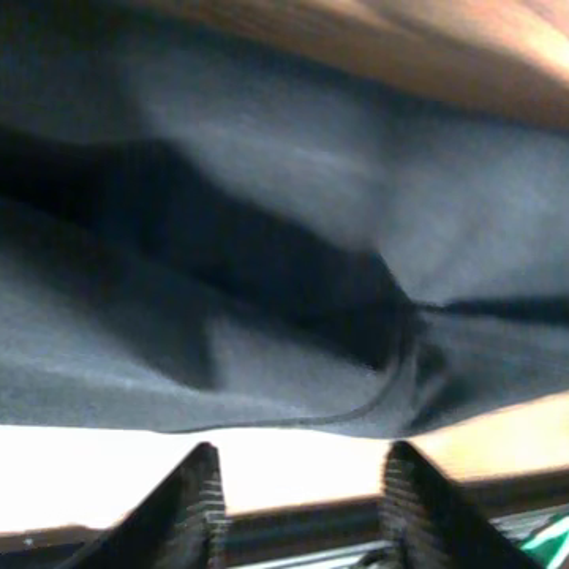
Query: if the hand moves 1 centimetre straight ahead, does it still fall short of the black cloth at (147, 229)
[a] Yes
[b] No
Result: [a] Yes
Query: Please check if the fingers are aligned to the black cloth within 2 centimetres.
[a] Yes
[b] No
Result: [b] No
